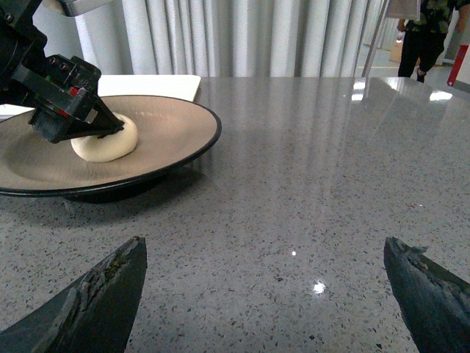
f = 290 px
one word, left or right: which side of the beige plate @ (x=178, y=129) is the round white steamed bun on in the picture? Left
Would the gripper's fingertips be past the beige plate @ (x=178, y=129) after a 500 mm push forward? Yes
